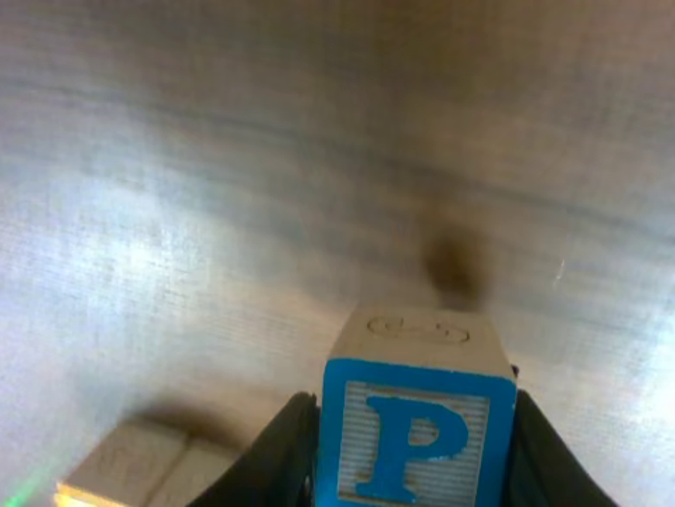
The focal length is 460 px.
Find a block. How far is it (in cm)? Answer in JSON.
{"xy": [419, 392], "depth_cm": 7.2}
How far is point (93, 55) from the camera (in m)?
0.100
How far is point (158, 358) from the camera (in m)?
0.146
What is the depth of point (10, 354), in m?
0.166
